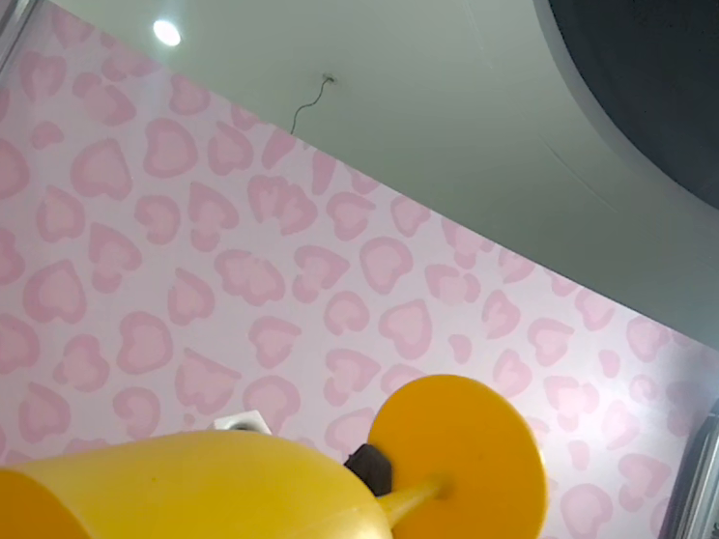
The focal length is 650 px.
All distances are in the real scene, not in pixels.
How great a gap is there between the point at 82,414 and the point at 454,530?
0.60 metres

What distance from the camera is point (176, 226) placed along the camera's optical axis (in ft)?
2.64

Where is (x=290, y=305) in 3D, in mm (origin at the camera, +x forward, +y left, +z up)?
(821, 92, -48)

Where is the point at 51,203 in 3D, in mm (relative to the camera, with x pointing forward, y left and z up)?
(769, 372, 70)

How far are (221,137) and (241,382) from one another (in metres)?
0.29

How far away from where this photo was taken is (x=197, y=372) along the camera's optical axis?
768 mm

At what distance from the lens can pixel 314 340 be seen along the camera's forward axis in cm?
81.8

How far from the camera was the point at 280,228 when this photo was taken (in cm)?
84.3

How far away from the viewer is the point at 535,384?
0.87 meters

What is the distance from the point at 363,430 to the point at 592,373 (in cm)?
32.4

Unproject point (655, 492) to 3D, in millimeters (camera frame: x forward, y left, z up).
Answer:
(865, -389, -282)

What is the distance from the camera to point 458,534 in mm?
246

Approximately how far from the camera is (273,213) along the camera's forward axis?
2.773ft

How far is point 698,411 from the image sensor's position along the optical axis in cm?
90.7

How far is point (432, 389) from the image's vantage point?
0.26m

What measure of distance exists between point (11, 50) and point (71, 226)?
0.670 ft

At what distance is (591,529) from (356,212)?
0.49 meters
